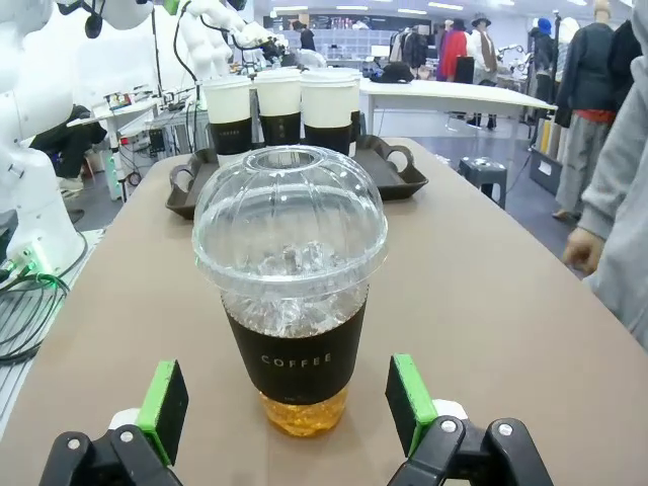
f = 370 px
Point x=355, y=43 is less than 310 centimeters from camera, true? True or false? False
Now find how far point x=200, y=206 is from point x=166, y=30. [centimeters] 250.9 centimeters
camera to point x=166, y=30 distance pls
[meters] 1.954 meters
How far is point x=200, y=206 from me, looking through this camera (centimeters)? 14.9 centimeters
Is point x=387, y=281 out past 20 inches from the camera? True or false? False
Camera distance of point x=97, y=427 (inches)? 8.5 inches
